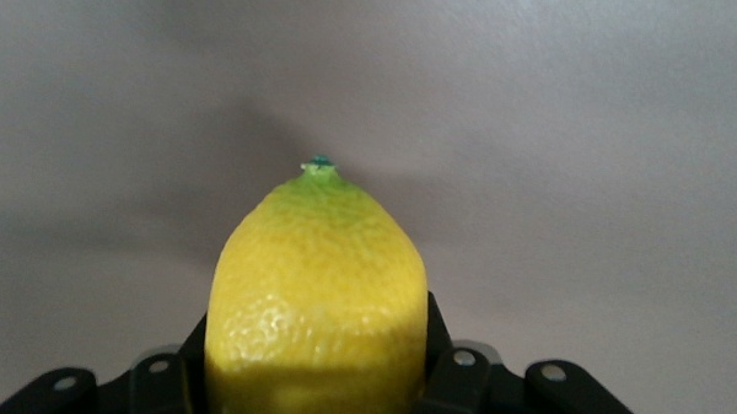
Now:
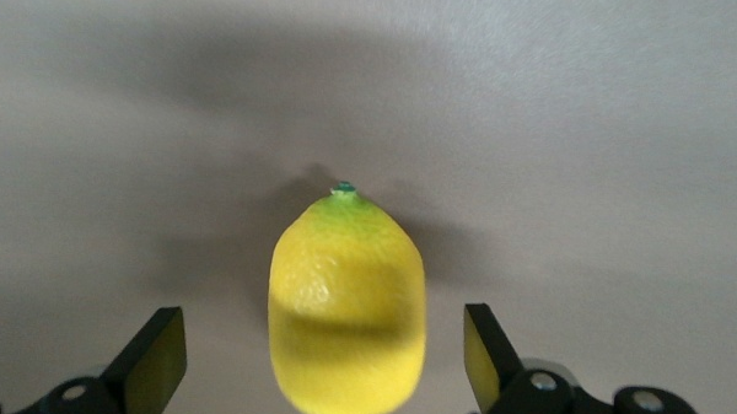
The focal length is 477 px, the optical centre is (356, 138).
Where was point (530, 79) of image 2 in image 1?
[653, 150]
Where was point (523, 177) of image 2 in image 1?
[641, 230]
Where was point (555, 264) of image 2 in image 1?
[664, 298]
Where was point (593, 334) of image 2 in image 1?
[693, 352]
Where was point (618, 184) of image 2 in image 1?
[724, 233]
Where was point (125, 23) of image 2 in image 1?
[291, 114]
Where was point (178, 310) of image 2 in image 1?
on the gripper
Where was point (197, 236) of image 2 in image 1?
hidden
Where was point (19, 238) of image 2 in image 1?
[193, 292]
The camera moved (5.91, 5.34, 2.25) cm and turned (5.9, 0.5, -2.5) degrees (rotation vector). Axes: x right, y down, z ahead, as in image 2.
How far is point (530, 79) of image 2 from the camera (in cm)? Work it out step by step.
Same point in image 1: (653, 150)
Lens distortion: small
With the camera's turn undone = (653, 150) rotated by (-5.9, -0.5, 2.5) degrees = (648, 212)
Shift in y = 212 - 79 = 133 px
Pixels from centre = 212 - 138 = 74 px
Depth = (focal length × move down - pixels from centre × move ahead) / shift = (477 × 5.34 - 74 × 2.25) / 133 = (2547.18 - 166.5) / 133 = 2380.68 / 133 = 17.9 cm
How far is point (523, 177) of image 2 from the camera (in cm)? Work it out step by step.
Same point in image 1: (641, 230)
Lens distortion: small
With the camera's turn undone = (641, 230) rotated by (-5.9, -0.5, 2.5) degrees = (638, 294)
Shift in y = 294 - 177 = 117 px
Pixels from centre = 294 - 138 = 156 px
Depth = (focal length × move down - pixels from centre × move ahead) / shift = (477 × 5.34 - 156 × 2.25) / 117 = (2547.18 - 351) / 117 = 2196.18 / 117 = 18.8 cm
